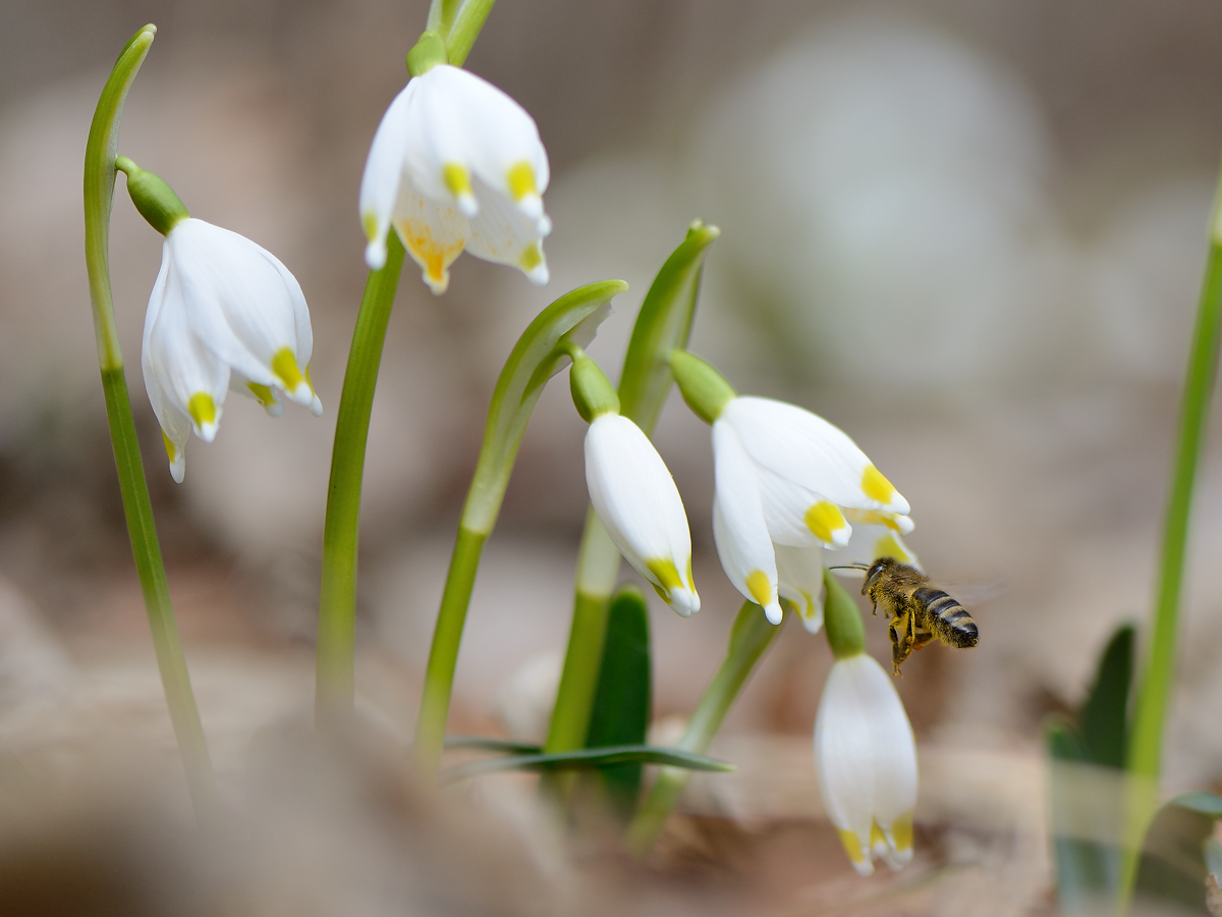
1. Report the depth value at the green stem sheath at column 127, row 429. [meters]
Somewhere near 0.106 m.
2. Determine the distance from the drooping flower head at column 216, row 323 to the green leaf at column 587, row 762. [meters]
Looks like 0.057 m.
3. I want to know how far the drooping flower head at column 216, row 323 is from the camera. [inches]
Its depth is about 3.8 in.
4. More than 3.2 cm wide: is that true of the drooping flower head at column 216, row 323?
No.
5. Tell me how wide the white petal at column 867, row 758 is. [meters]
It's about 0.010 m across.
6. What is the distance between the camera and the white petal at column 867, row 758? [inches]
4.5 in.
